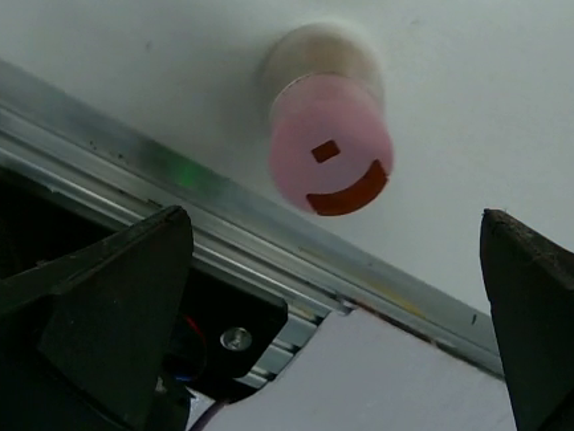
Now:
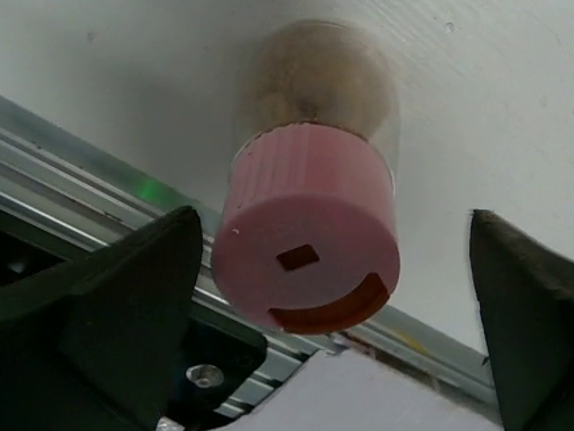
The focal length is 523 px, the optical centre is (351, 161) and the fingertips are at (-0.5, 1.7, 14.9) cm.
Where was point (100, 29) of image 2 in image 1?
[154, 39]
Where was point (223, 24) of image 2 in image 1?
[247, 31]
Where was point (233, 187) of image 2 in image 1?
[278, 114]
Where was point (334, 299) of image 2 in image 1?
[351, 183]
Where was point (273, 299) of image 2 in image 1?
[309, 185]
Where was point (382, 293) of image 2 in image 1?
[383, 177]
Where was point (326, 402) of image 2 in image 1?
[340, 364]
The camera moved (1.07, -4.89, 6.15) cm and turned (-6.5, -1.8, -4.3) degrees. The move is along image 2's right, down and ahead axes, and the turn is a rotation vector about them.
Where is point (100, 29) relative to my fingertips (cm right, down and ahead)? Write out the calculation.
In image 1: (154, 39)
Lens distortion: small
Corrected for the turn = (154, 39) rotated by (6.5, 1.8, 4.3) degrees = (178, -38)
Disparity in x = 178 - 100 = 78 px
Pixels from centre = 178 - 351 = -173 px
Depth = (focal length * move right - pixels from centre * move ahead) / disparity = (523 * 1.07 - (-173) * 6.15) / 78 = (559.61 - (-1063.95)) / 78 = 1623.56 / 78 = 20.8 cm
Right of the camera = (x - centre x) * depth / focal length = (100 - 351) * 20.8 / 523 = -10.0 cm
Down from the camera = (y - centre y) * depth / focal length = (29 - 161) * 20.8 / 523 = -5.2 cm
Offset = (right, down, depth) - fingertips = (-10.0, -5.2, 20.8) - (-0.5, 1.7, 14.9) = (-9.5, -6.9, 5.9) cm
Between the fingers? no
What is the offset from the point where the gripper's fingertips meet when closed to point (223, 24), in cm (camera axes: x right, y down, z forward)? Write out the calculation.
In image 1: (247, 31)
Lens distortion: small
Corrected for the turn = (247, 31) rotated by (6.5, 1.8, 4.3) degrees = (273, -40)
Disparity in y = -40 - 24 = -64 px
Pixels from centre = -40 - 161 = -201 px
Depth = (focal length * move down - pixels from centre * move ahead) / disparity = (523 * (-4.89) - (-201) * 6.15) / (-64) = (-2557.47 - (-1236.15)) / (-64) = -1321.32 / (-64) = 20.6 cm
Right of the camera = (x - centre x) * depth / focal length = (223 - 351) * 20.6 / 523 = -5.0 cm
Down from the camera = (y - centre y) * depth / focal length = (24 - 161) * 20.6 / 523 = -5.4 cm
Offset = (right, down, depth) - fingertips = (-5.0, -5.4, 20.6) - (-0.5, 1.7, 14.9) = (-4.5, -7.1, 5.7) cm
Between the fingers? no
